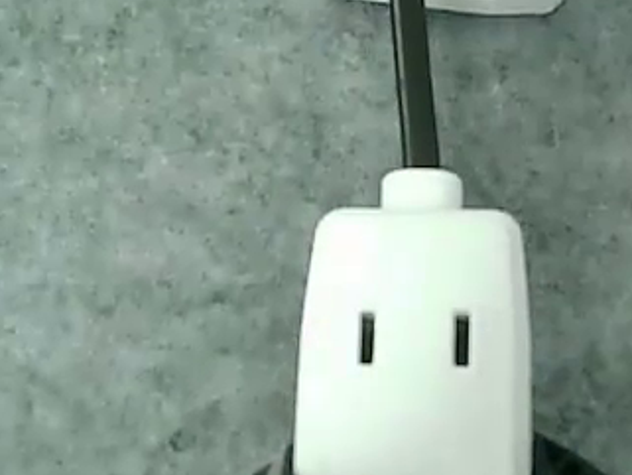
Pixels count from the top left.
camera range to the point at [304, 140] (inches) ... 7.1
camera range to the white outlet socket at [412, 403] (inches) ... 4.4
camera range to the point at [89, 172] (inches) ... 7.1
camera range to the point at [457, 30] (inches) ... 7.4
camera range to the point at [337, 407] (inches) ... 4.4
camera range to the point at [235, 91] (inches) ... 7.3
